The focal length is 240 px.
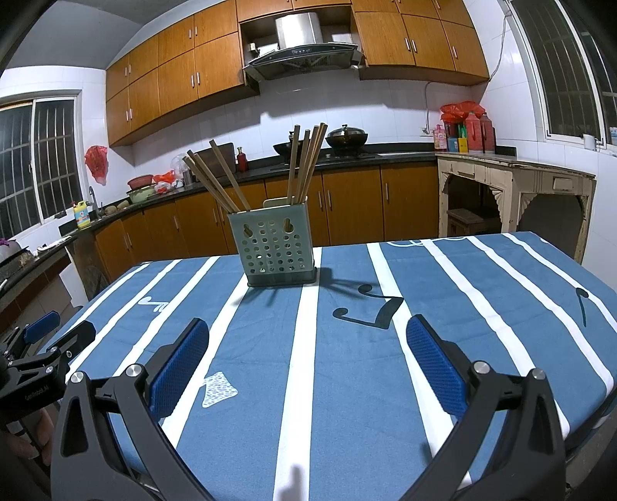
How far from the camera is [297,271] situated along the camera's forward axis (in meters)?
0.414

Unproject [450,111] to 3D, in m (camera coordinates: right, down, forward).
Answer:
(1.224, -1.195, 1.522)

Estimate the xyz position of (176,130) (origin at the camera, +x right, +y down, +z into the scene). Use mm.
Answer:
(-1326, -1204, 1914)

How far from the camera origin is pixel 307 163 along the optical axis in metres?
0.321

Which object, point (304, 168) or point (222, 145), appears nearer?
point (304, 168)

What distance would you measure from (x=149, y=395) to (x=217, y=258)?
554 millimetres

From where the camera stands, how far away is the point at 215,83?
1.406 m

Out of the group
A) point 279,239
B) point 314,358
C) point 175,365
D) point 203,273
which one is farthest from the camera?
point 203,273

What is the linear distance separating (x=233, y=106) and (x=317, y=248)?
1.941 m

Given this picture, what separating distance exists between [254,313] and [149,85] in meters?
2.331

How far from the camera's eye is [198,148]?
1.976 m

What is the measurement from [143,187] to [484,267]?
2.581m

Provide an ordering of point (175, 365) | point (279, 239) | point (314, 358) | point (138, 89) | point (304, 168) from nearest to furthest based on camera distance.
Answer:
point (175, 365) < point (314, 358) < point (304, 168) < point (279, 239) < point (138, 89)

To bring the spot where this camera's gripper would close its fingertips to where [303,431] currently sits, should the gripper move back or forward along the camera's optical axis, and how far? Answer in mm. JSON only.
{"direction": "forward", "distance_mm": 41}

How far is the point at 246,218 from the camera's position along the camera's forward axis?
37.4 cm

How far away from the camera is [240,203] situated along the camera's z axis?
157.0cm

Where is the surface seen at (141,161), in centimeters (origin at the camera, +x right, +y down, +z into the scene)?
(-186.5, -99.5, 204.9)

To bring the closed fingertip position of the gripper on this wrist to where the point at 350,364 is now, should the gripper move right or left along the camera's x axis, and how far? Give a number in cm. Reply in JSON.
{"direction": "right", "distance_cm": 4.6}

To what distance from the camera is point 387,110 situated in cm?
171.3

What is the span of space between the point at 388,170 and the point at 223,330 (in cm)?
140.5

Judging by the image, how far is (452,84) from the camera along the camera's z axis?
1505 millimetres

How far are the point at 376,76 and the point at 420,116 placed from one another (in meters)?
0.525

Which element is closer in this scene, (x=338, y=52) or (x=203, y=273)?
(x=203, y=273)

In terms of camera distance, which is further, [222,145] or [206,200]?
[222,145]

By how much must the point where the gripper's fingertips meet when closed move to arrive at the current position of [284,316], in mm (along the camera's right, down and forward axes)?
(-35, 61, 209)

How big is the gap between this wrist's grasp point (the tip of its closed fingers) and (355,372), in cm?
14.6

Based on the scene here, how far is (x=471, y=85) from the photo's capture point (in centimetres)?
141.4
